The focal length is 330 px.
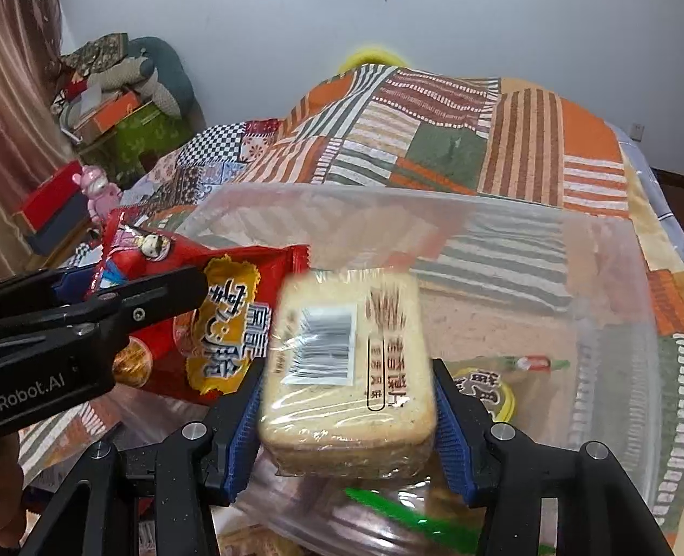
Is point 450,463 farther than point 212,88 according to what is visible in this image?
No

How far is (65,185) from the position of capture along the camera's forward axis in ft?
2.43

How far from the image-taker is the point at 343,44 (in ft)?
3.71

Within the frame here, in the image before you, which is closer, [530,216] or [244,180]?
[530,216]

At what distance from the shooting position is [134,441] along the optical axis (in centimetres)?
17.0

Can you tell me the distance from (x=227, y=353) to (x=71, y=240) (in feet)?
3.41

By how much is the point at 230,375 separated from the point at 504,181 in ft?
1.40

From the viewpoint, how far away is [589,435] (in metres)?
0.12

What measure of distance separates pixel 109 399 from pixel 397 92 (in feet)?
1.83

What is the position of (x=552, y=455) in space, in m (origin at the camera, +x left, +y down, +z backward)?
(-0.053, 0.044, -0.063)

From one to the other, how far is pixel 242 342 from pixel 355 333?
0.206ft

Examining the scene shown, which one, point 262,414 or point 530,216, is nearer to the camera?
point 262,414

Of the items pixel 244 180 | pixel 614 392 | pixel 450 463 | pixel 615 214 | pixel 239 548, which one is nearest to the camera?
pixel 450 463

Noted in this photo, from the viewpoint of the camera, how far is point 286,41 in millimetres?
1150

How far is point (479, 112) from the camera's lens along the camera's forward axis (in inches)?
18.27

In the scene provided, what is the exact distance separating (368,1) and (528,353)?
1382mm

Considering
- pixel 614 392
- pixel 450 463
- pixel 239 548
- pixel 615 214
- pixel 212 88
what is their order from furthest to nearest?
pixel 212 88, pixel 615 214, pixel 614 392, pixel 239 548, pixel 450 463

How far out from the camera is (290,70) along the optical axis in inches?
49.45

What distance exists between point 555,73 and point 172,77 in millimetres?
1691

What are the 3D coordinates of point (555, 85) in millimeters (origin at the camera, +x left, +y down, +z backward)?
(-897, -821, -1029)

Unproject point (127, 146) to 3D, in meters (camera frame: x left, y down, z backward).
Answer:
(0.917, -0.567, -1.136)

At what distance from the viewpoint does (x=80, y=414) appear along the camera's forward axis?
0.20 m

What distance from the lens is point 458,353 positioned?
0.556ft
